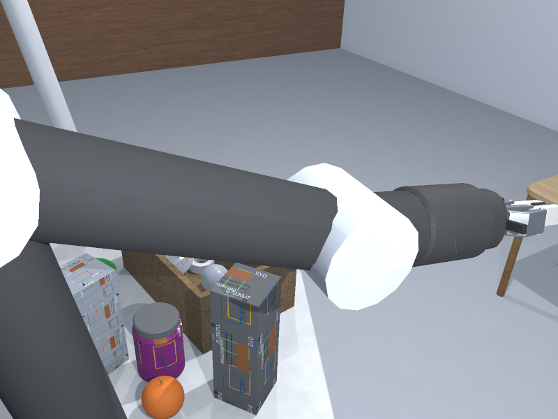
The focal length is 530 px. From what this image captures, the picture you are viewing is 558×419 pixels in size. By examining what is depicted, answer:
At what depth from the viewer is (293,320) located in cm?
95.2

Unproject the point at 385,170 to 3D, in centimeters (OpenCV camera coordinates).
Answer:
(58.4, -21.6, 288.5)

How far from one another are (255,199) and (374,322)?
157.3cm

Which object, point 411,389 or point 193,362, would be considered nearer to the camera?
point 193,362

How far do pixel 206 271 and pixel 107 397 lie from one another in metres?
0.599

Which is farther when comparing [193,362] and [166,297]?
[166,297]

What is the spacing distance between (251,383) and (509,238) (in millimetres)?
1917

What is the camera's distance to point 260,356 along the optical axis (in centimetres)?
72.4

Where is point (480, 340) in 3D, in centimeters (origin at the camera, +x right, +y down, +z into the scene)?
(68.4, 44.3, 178.1)

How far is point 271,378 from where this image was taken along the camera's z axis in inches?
31.51

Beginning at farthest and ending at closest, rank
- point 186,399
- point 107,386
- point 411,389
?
point 411,389 > point 186,399 > point 107,386

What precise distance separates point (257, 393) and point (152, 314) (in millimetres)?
196

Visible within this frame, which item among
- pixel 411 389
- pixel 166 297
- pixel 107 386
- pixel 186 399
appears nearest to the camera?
pixel 107 386

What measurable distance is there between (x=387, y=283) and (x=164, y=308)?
469 millimetres

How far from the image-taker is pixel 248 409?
775 mm

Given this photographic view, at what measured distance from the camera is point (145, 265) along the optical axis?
0.962 m

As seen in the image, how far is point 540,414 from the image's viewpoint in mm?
1529

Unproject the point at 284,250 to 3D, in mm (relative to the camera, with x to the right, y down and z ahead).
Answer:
(4, 29, 377)

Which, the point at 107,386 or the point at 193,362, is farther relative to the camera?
the point at 193,362

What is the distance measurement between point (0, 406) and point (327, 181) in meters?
0.644

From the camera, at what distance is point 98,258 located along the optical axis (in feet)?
3.392

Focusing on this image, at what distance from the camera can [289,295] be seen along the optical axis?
0.961 m

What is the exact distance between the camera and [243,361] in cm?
72.9
